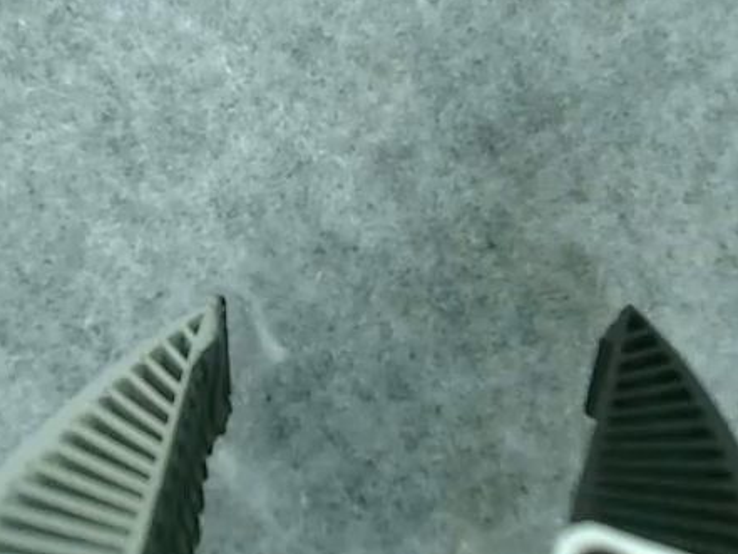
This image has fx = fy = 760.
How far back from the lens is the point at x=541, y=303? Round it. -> around 16 centimetres
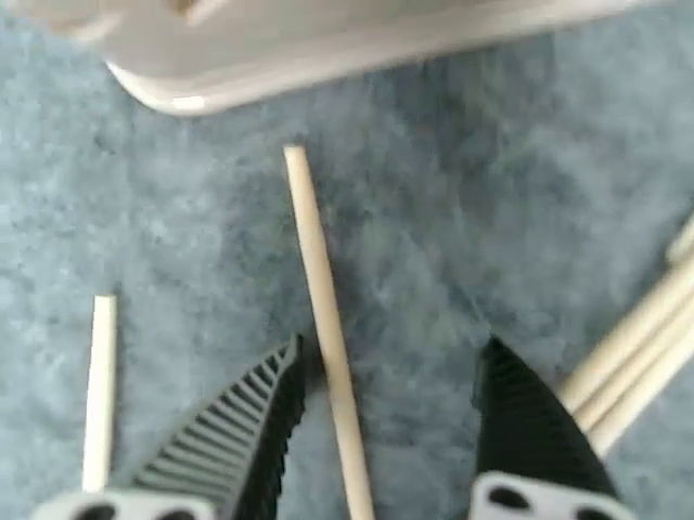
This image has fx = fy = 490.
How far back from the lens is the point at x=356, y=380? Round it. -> around 13 centimetres
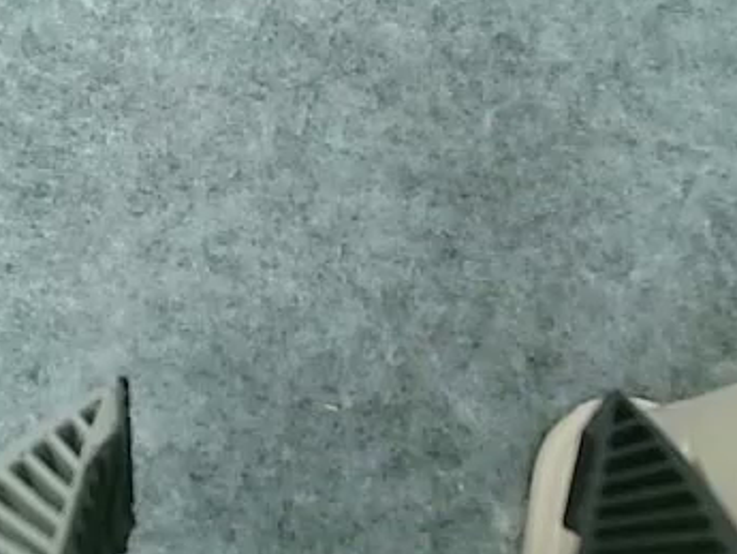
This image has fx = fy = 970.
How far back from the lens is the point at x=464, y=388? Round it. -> around 20 centimetres
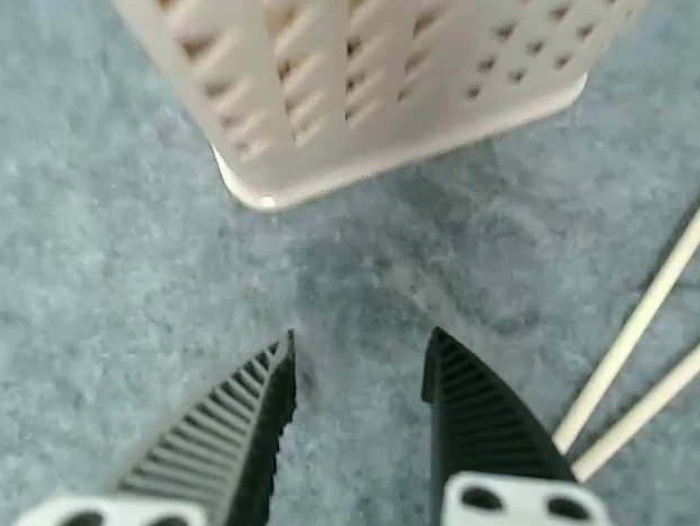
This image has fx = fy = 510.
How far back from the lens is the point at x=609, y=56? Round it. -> around 17 centimetres
